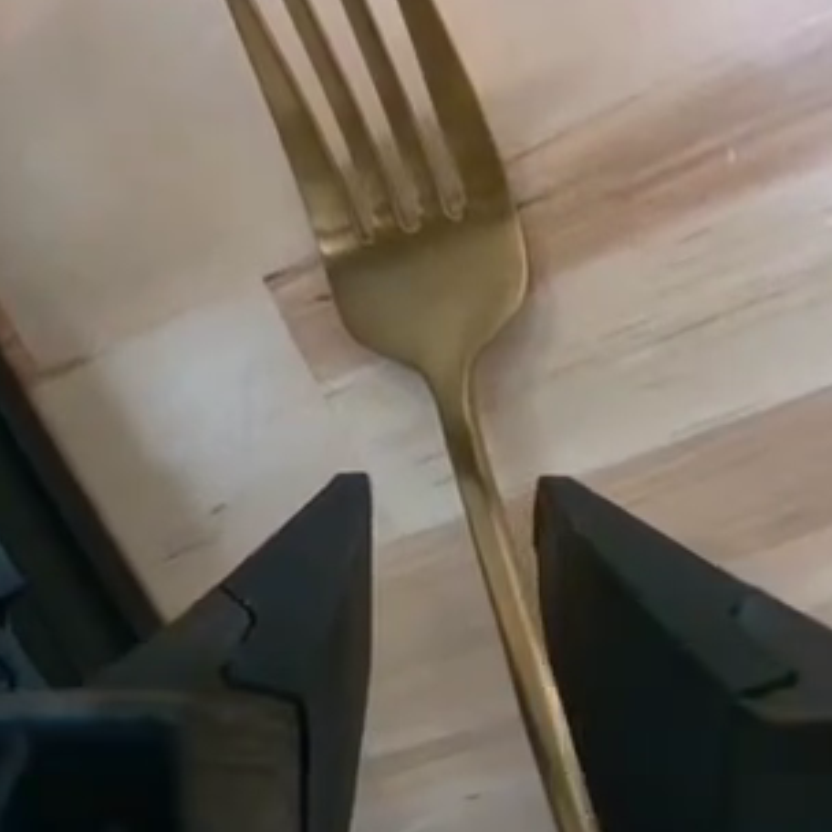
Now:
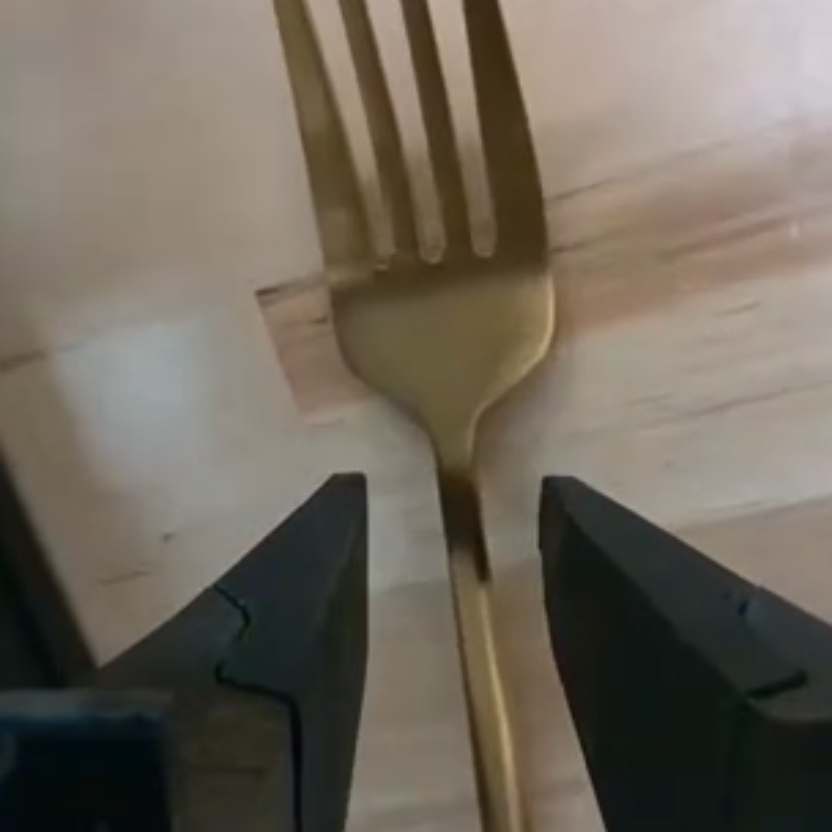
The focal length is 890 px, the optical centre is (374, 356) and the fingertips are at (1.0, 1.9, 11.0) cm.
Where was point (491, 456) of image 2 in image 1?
[487, 397]
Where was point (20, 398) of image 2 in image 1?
[72, 399]
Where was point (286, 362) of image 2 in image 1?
[297, 338]
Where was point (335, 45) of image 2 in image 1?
[294, 54]
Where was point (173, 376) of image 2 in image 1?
[202, 363]
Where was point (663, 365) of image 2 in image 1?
[633, 295]
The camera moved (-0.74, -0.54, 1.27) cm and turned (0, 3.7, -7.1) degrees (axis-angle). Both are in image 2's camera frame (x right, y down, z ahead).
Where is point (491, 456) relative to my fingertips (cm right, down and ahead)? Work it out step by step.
Match in image 1: (487, 397)
Lens distortion: small
Corrected for the turn = (487, 397) rotated by (0, -3.7, 7.1) degrees = (423, 407)
Parallax in x = 423 - 491 = -68 px
Pixels from centre = 423 - 374 = 49 px
Depth = (focal length * move right - pixels from centre * move ahead) / parallax = (890 * (-0.74) - 49 * 1.27) / (-68) = (-658.6 - 62.23) / (-68) = -720.83 / (-68) = 10.6 cm
Right of the camera = (x - centre x) * depth / focal length = (491 - 374) * 10.6 / 890 = 1.4 cm
Down from the camera = (y - centre y) * depth / focal length = (456 - 356) * 10.6 / 890 = 1.2 cm
From the fingertips = (right, down, depth) - fingertips = (1.4, 1.2, 10.6) - (1.0, 1.9, 11.0) = (0.4, -0.7, -0.4) cm
Would the fingertips close on that exact spot? yes
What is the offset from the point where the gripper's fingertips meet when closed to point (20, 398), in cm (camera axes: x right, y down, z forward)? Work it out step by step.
Match in image 1: (72, 399)
Lens distortion: small
Corrected for the turn = (72, 399) rotated by (0, -3.7, 7.1) degrees = (3, 358)
Parallax in y = 358 - 398 = -40 px
Pixels from centre = 358 - 356 = 2 px
Depth = (focal length * move down - pixels from centre * move ahead) / parallax = (890 * (-0.54) - 2 * 1.27) / (-40) = (-480.6 - 2.54) / (-40) = -483.14 / (-40) = 12.1 cm
Right of the camera = (x - centre x) * depth / focal length = (20 - 374) * 12.1 / 890 = -4.8 cm
Down from the camera = (y - centre y) * depth / focal length = (398 - 356) * 12.1 / 890 = 0.6 cm
From the fingertips = (right, down, depth) - fingertips = (-4.8, 0.6, 12.1) - (1.0, 1.9, 11.0) = (-5.8, -1.3, 1.1) cm
Would the fingertips close on that exact spot? no
